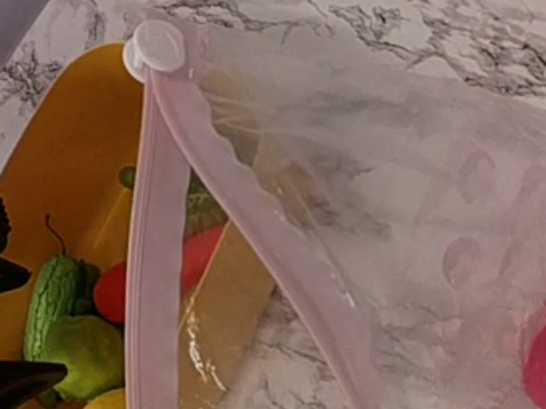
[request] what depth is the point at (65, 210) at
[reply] 45.6cm
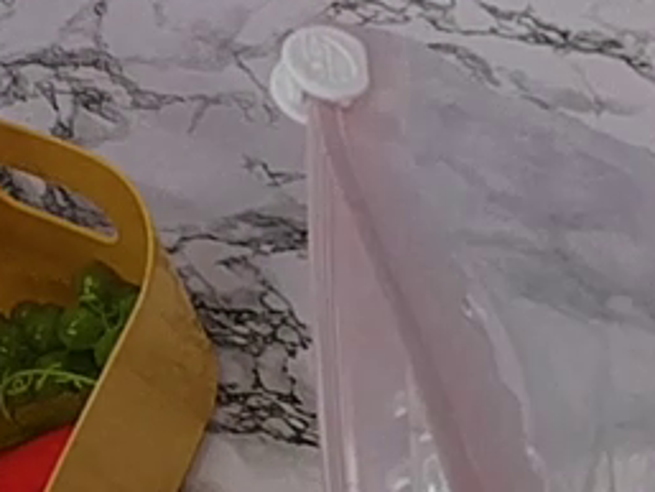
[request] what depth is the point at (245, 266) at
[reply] 42.4cm
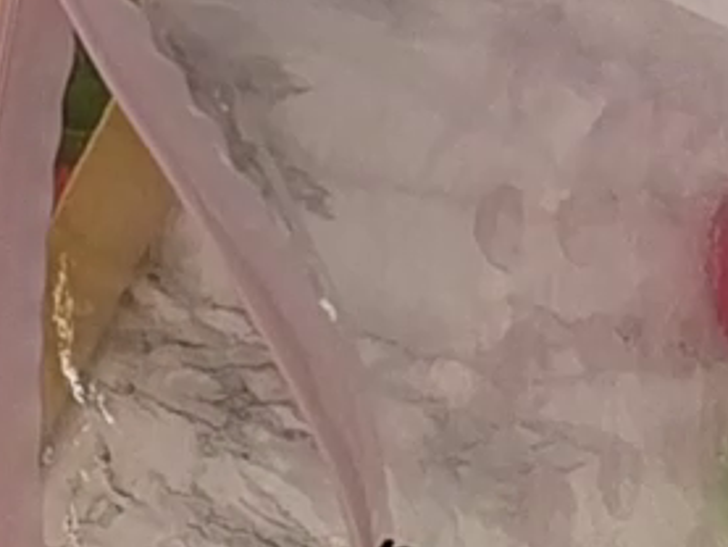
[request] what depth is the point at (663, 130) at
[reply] 37.2cm
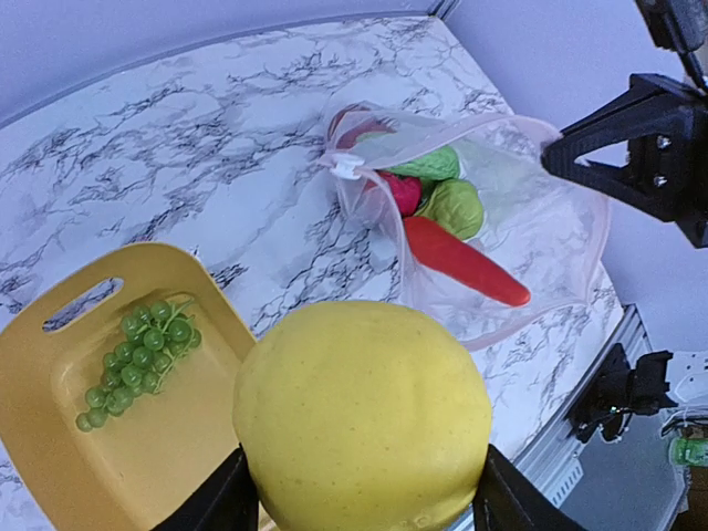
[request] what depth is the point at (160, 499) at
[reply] 27.6cm
